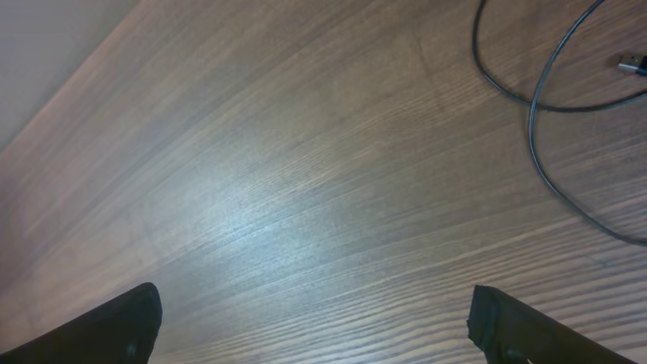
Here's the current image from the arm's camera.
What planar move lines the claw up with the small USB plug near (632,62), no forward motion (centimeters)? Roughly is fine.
24 to the right, 5 up

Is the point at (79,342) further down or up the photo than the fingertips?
down

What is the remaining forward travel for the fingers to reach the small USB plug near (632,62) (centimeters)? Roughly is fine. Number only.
20

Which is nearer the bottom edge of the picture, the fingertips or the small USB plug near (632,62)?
the fingertips

